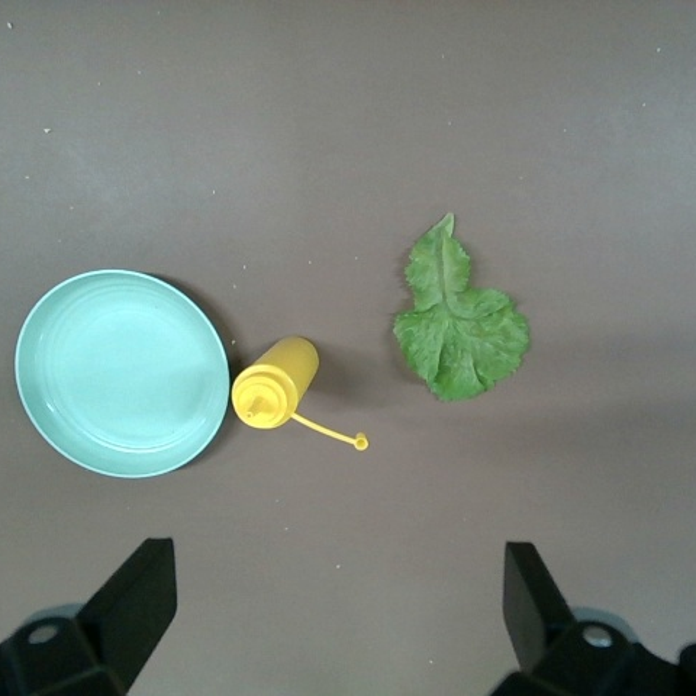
Increasing the gripper's distance from the green lettuce leaf requires a lateral move to the left.
With respect to the mint-green plate at column 122, row 373, the green lettuce leaf is positioned to the right in the frame.
For the green lettuce leaf to get to the yellow squeeze bottle, it must be dragged across the image to the left.
